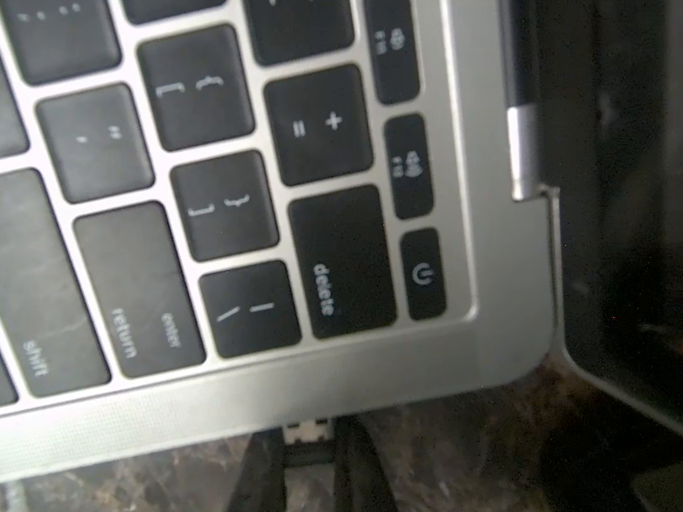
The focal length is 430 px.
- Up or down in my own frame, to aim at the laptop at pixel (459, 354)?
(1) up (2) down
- 1
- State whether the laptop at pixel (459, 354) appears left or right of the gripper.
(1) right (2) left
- 1
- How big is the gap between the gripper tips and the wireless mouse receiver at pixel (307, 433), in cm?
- 0.6 centimetres
